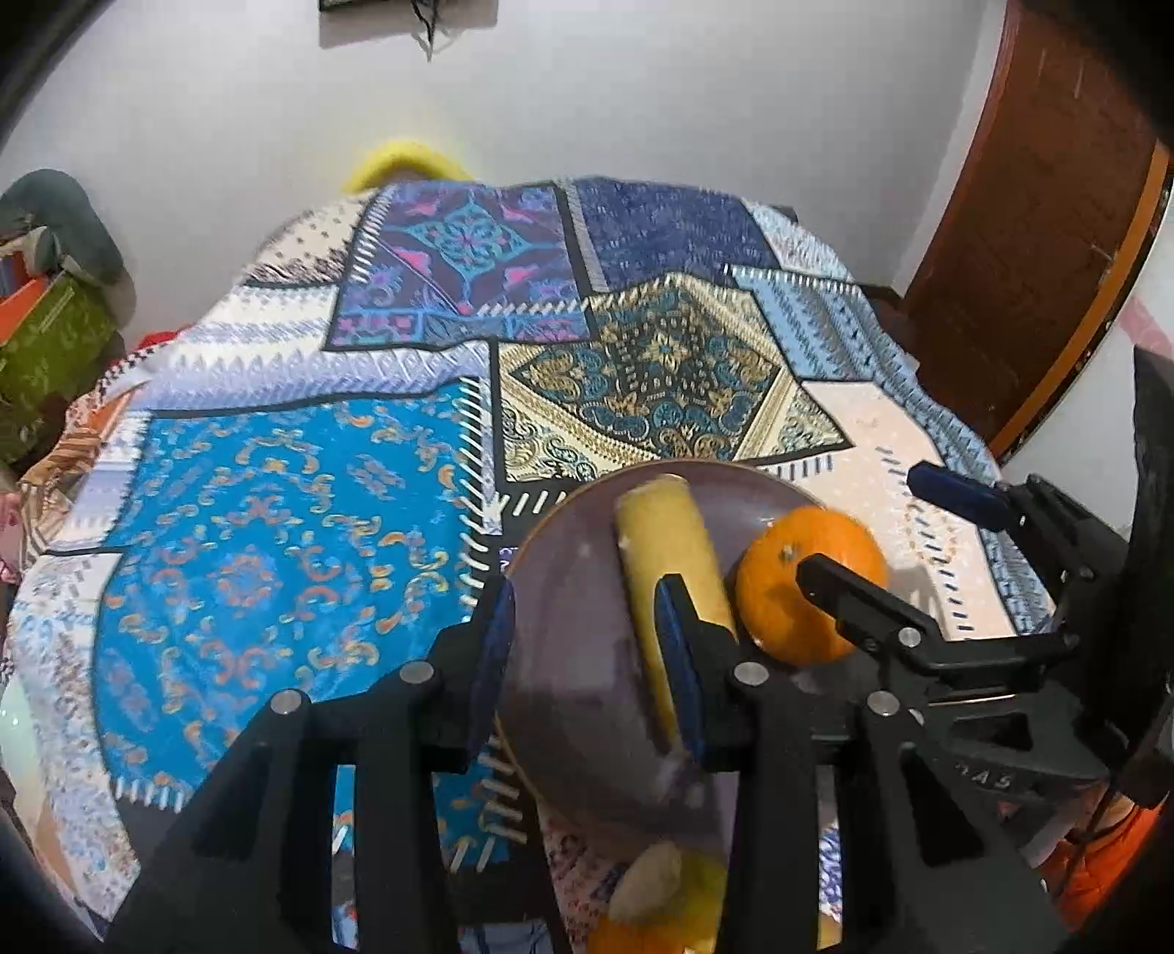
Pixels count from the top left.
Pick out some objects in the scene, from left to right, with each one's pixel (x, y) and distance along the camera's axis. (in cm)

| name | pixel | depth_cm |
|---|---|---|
| yellow curved object | [393, 158] | 81.0 |
| brown plate | [576, 720] | 16.0 |
| yellow curved object | [661, 530] | 19.0 |

